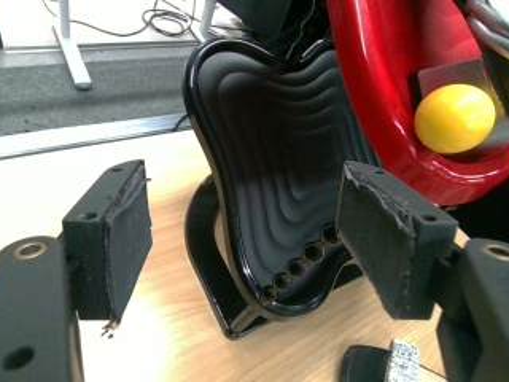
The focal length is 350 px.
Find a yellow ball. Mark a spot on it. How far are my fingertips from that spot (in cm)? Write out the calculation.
Where the fingertips would meet: pixel (238, 176), depth ≈ 10.8 cm
Yellow ball: pixel (455, 115), depth ≈ 14.9 cm
Forward = object depth - fingertip depth = 14.9 - 10.8 = 4.1 cm
Right of the fingertips ≈ 9.7 cm
Down from the fingertips ≈ -2.8 cm
Total distance = sqrt(forward^2 + right^2 + down^2) = sqrt(4.1^2 + 9.7^2 + (-2.8)^2) = 10.9 cm
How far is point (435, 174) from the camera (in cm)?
17.4
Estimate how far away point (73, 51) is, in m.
1.575
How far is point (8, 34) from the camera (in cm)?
156.0
